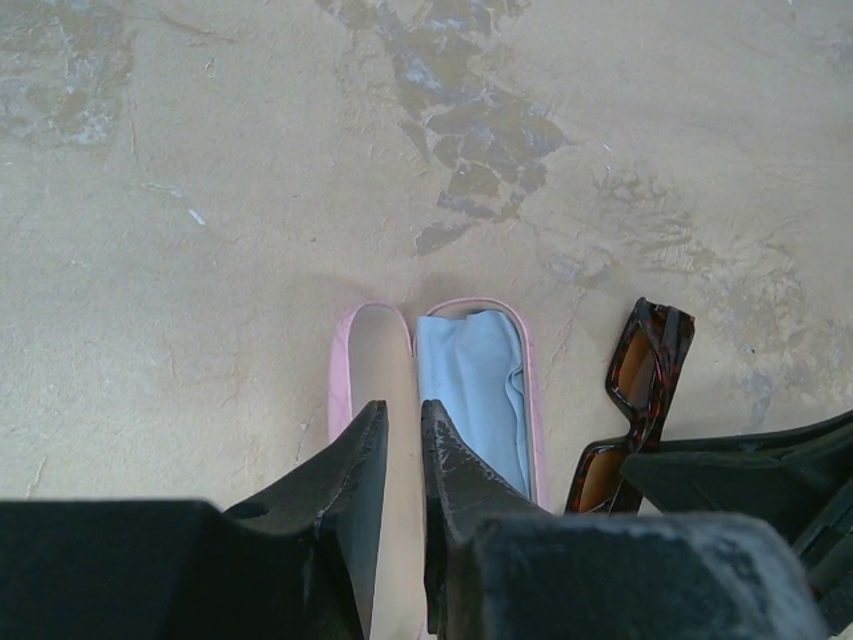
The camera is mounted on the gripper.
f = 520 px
Say whether the open case at (373, 367) is less than 50 mm from the pincer tips. Return a boolean.
False
